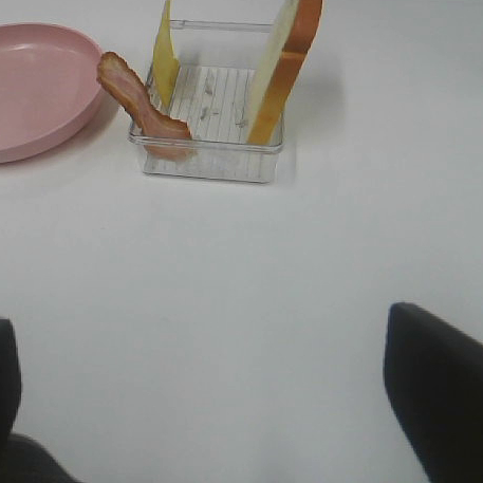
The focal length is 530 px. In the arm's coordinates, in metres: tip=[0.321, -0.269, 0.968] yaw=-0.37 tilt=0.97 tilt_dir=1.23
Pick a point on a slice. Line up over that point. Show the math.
Slice: at (295, 25)
Going straight down, the gripper lands: below the image
Gap right in the image ~ 0.079 m
Gap up in the image ~ 0.301 m
Image right, in the arm's axes = (cos(yaw), sin(yaw)) = (cos(-0.37), sin(-0.37)) = (0.932, -0.362)
Image up, in the arm's axes = (-sin(yaw), cos(yaw)) = (0.362, 0.932)
Move = gap right * image right + gap up * image up = 0.079 * (0.932, -0.362) + 0.301 * (0.362, 0.932) = (0.183, 0.252) m
Target = tip + move = (0.321, -0.269) + (0.183, 0.252) = (0.504, -0.017) m
Length of the move = sqrt(0.183**2 + 0.252**2) = 0.311 m
Already lined up (within 0.02 m)? 0.311 >= 0.02, so no
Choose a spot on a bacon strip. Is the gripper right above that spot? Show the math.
Bacon strip: at (119, 80)
Going straight down, the gripper lands: below the image
Gap right in the image ~ -0.061 m
Gap up in the image ~ 0.295 m
Image right, in the arm's axes = (cos(yaw), sin(yaw)) = (cos(-0.37), sin(-0.37)) = (0.932, -0.362)
Image up, in the arm's axes = (-sin(yaw), cos(yaw)) = (0.362, 0.932)
Move = gap right * image right + gap up * image up = -0.061 * (0.932, -0.362) + 0.295 * (0.362, 0.932) = (0.050, 0.297) m
Target = tip + move = (0.321, -0.269) + (0.050, 0.297) = (0.371, 0.028) m
Length of the move = sqrt(0.050**2 + 0.297**2) = 0.301 m
Lined up (within 0.02 m)? 0.301 >= 0.02, so no
